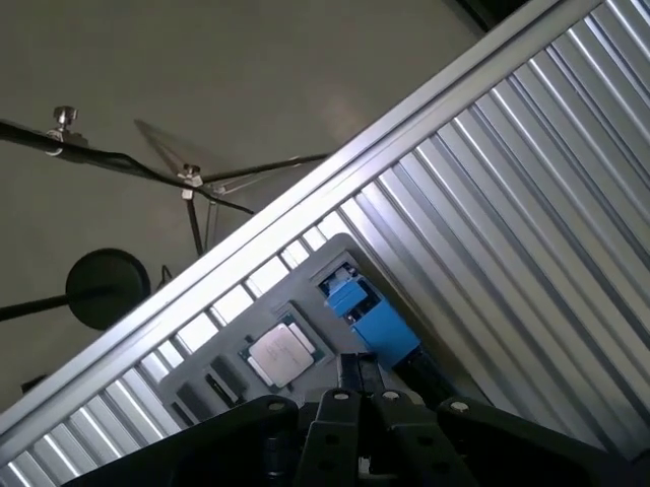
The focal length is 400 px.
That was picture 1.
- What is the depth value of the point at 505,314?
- 33.8 cm.
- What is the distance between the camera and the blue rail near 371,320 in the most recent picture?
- 18.2 cm.
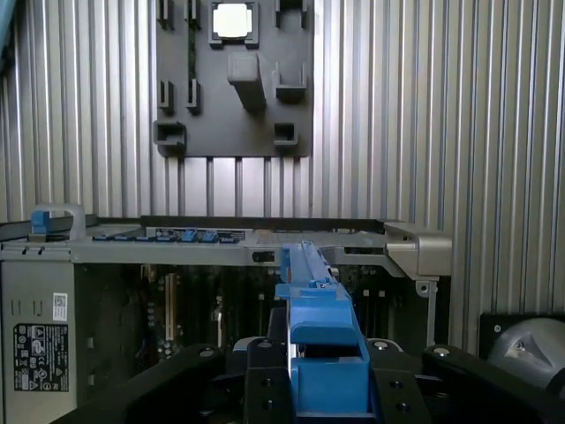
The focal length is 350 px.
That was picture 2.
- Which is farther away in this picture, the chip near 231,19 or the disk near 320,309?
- The chip.
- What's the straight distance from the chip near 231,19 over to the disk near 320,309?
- 45.0 cm.
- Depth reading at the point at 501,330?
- 48.7 cm.
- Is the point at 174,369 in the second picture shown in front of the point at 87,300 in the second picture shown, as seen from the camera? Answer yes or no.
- Yes.
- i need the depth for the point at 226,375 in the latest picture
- 10.6 cm.
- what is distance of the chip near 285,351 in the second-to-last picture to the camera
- 31.9 cm.
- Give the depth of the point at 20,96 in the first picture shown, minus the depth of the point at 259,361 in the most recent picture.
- 108.1 cm.
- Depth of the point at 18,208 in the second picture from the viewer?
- 48.1 cm.
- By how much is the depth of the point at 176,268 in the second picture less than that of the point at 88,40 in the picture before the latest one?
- 71.9 cm.
